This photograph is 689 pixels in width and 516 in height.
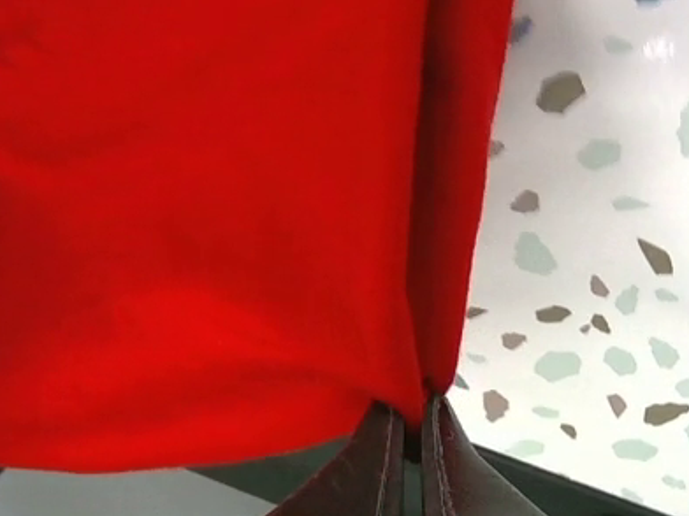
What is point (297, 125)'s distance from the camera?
0.251 metres

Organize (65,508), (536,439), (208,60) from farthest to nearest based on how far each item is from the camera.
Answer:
(65,508)
(536,439)
(208,60)

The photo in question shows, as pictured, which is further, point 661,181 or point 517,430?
point 517,430

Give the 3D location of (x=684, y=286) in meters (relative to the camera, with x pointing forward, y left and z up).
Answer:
(0.241, -0.124, -0.010)

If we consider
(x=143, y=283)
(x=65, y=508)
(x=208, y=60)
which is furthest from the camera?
(x=65, y=508)

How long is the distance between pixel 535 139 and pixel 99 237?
0.590 feet

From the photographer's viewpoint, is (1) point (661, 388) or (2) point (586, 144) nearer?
(2) point (586, 144)

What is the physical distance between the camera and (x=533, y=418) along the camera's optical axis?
12.07 inches

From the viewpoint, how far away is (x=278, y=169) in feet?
0.852

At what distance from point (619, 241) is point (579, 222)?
1.6 centimetres

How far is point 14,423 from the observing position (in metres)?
0.255

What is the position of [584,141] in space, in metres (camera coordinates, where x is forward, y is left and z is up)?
(0.227, -0.080, 0.039)

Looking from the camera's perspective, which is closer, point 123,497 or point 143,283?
point 143,283

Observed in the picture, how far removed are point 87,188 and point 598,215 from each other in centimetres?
20.2

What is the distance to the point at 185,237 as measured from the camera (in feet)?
0.935

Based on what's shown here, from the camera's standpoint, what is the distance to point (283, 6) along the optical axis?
0.233 m

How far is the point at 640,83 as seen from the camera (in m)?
0.210

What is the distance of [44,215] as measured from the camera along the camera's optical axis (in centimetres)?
30.3

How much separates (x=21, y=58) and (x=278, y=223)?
11.7cm

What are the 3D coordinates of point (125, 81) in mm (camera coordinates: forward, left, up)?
(272, 80, 64)

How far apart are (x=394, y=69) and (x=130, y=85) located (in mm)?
104

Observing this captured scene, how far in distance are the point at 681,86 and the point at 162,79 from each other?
178 mm

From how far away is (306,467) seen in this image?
14.97 inches
